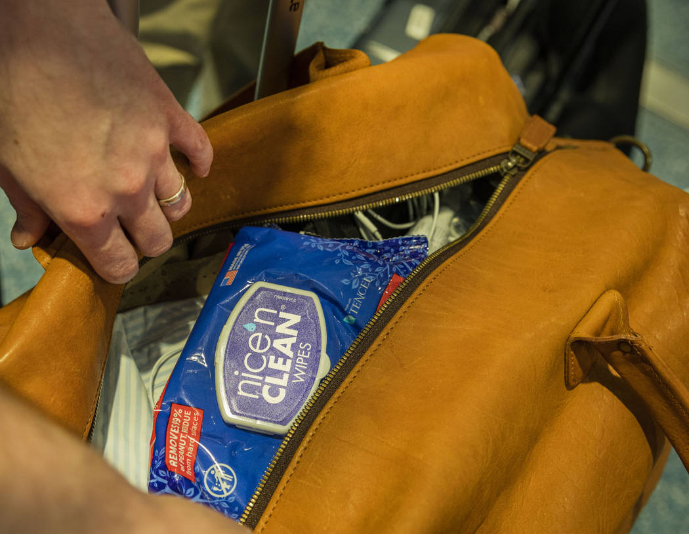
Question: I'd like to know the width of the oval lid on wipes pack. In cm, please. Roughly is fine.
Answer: 7cm

